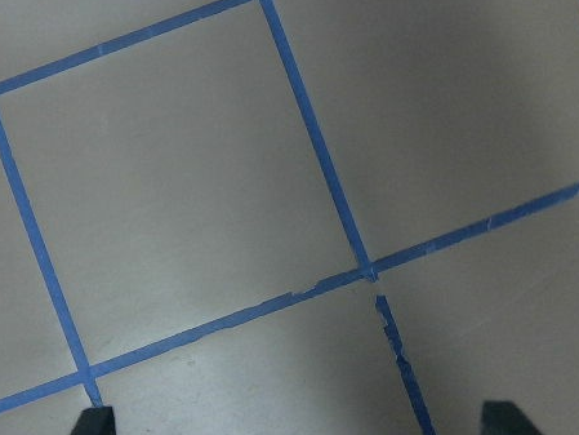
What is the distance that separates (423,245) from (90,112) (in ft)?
0.959

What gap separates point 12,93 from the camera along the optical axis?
47.3 cm

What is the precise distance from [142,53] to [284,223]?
0.182 meters

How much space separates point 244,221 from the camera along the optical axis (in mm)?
485

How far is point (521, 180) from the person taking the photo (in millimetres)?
499

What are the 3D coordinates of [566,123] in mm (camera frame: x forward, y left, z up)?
(502, -226, 77)

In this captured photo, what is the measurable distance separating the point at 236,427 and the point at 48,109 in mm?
301

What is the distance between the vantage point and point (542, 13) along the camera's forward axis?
501 millimetres

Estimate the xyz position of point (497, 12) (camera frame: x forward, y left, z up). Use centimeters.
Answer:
(49.8, -17.0, 16.9)

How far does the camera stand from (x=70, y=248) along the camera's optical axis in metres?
0.476

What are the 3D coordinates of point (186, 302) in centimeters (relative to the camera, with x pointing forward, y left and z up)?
(48.2, 8.4, -6.9)

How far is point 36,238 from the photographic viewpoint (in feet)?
1.555

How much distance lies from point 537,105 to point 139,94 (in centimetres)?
32.5

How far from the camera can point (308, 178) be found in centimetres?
48.8

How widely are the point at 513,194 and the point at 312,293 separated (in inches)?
7.19

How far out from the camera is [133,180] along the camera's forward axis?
47.9cm

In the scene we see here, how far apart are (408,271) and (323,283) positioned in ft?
0.228

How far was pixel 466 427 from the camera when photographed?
0.496 metres
